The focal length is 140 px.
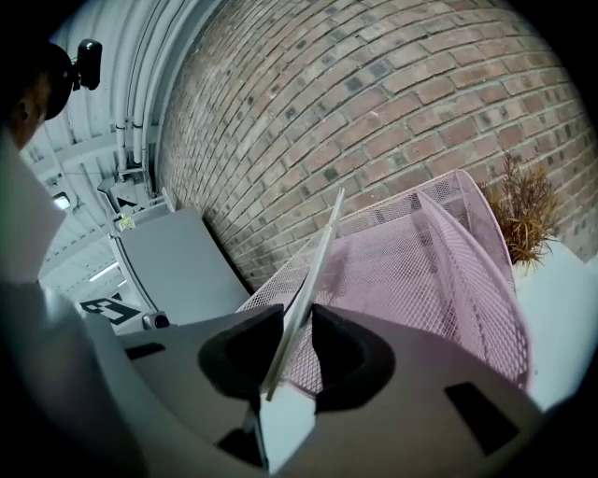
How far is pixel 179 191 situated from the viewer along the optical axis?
988mm

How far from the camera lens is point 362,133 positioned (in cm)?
29.4

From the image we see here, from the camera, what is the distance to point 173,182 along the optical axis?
100.5 cm

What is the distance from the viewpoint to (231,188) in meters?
0.623

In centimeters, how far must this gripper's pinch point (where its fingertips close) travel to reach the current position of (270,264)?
63.4

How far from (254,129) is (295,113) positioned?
0.177 metres

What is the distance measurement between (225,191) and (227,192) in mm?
16

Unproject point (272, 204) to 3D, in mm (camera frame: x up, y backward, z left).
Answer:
(130, -541, 103)

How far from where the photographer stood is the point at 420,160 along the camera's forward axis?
252 mm

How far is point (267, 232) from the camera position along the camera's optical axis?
62.5 cm

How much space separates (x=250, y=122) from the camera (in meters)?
0.423

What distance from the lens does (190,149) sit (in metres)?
0.674

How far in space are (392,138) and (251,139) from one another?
0.467m

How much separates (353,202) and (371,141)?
0.171 meters

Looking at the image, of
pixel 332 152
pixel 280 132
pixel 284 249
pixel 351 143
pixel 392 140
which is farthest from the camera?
pixel 284 249

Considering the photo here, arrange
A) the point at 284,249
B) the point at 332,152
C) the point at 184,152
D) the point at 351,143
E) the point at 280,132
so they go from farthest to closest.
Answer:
1. the point at 184,152
2. the point at 284,249
3. the point at 280,132
4. the point at 332,152
5. the point at 351,143

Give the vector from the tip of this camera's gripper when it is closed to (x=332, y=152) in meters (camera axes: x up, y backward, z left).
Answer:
(0.291, -0.247, -0.101)

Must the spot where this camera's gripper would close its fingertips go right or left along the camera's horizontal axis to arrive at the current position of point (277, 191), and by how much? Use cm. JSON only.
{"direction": "left", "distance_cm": 6.9}

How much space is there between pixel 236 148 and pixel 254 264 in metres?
0.608

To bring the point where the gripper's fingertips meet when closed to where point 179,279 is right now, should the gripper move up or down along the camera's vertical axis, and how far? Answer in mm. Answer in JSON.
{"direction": "down", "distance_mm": 169}

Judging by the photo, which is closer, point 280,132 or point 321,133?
point 321,133

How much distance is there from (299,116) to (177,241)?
2.738 ft

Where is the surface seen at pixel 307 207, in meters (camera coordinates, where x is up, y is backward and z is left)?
(0.102, -0.470, -0.031)

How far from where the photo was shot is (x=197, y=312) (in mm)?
611

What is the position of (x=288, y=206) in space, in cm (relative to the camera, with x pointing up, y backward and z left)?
(11.4, -50.9, 3.8)

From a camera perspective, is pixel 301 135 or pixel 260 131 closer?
pixel 301 135
